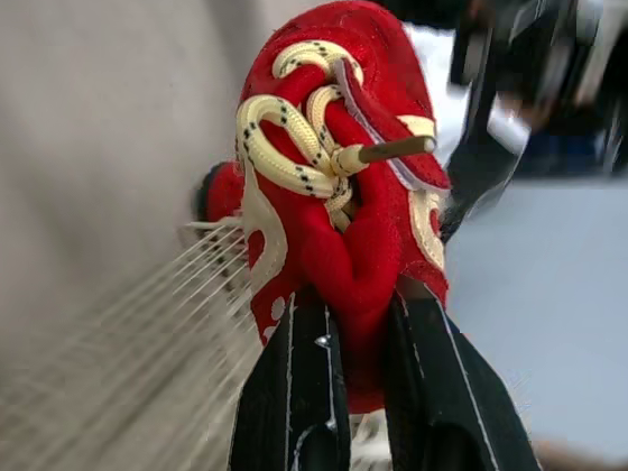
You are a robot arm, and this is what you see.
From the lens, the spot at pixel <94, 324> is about 25.4cm away.
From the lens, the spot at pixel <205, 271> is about 31.4cm away.
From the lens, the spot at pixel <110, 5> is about 26.2cm away.
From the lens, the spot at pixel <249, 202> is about 10.0cm away.
